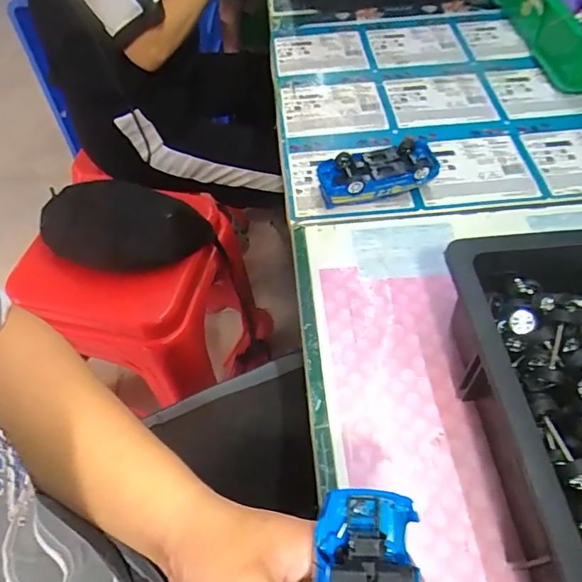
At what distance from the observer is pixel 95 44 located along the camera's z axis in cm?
79.6

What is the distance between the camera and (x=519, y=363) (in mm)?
358

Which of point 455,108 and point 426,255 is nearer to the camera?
point 426,255

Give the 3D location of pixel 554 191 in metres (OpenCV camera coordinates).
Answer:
(0.324, -0.122, 0.586)

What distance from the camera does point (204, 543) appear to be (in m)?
0.26

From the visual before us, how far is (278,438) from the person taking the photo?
49.1 centimetres

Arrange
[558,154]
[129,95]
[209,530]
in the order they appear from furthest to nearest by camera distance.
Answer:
1. [129,95]
2. [558,154]
3. [209,530]

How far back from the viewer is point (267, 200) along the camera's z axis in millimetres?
1027

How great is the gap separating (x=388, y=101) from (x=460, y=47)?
0.28m

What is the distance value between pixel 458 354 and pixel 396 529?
0.22m

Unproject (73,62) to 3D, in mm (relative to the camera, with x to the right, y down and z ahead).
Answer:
(-392, -413, 859)

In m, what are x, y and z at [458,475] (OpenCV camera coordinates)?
(0.131, 0.145, 0.374)

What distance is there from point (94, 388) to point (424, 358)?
0.916 feet

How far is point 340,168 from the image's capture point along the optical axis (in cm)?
55.1

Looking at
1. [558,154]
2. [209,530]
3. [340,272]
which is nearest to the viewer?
[209,530]

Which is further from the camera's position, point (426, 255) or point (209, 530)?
point (426, 255)

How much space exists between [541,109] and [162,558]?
761 mm

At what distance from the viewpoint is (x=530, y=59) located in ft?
2.58

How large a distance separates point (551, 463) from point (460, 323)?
0.16 m

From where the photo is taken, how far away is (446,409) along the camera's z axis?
1.343ft

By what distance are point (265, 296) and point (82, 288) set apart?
27.27 inches

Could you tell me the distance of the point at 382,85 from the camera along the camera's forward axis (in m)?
0.72

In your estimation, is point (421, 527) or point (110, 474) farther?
point (421, 527)
